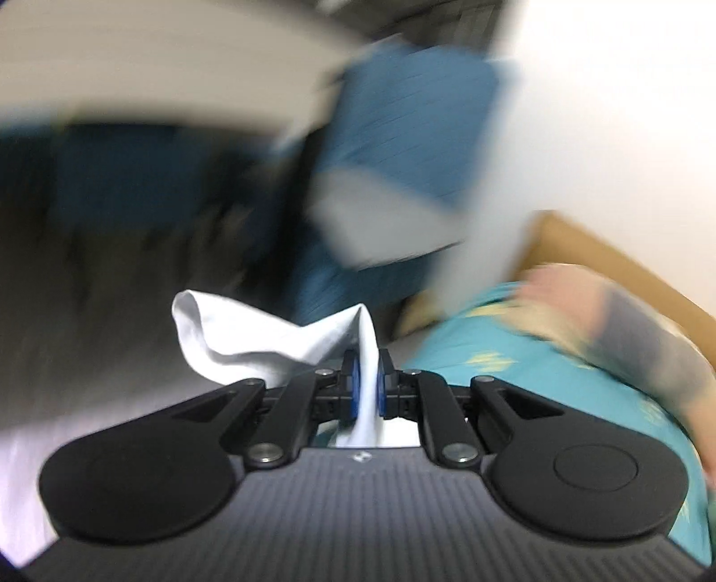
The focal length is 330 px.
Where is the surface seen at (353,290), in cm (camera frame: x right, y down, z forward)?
(-2.4, 2.6, 76.1)

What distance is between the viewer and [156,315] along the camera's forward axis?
2.569ft

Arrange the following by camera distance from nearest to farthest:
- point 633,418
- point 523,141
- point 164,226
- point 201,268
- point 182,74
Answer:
point 182,74
point 633,418
point 164,226
point 523,141
point 201,268

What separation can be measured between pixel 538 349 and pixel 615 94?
849 millimetres

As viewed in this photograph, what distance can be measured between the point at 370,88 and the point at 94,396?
1226mm

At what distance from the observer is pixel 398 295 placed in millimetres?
919

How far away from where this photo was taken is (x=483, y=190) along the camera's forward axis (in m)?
1.003

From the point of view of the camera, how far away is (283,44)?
1.175 feet

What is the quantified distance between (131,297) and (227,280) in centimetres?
33.2

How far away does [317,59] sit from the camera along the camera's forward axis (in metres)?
0.413

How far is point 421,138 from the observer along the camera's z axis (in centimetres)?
89.5

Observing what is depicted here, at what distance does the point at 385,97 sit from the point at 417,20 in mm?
532

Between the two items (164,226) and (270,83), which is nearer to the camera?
(270,83)

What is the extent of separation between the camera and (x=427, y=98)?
878 millimetres

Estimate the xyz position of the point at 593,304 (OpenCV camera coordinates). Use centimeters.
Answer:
(40.1, 4.5, 48.0)

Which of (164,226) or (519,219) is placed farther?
(519,219)

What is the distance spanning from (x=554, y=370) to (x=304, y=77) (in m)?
0.558

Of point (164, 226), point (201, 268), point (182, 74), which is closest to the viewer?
point (182, 74)

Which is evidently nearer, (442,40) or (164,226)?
(164,226)

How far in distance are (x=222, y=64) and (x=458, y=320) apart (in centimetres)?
49.3

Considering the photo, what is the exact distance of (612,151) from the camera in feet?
2.348

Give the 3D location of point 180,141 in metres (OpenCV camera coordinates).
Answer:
(-0.455, -0.340, 0.681)

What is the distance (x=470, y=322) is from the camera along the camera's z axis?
1.596 feet
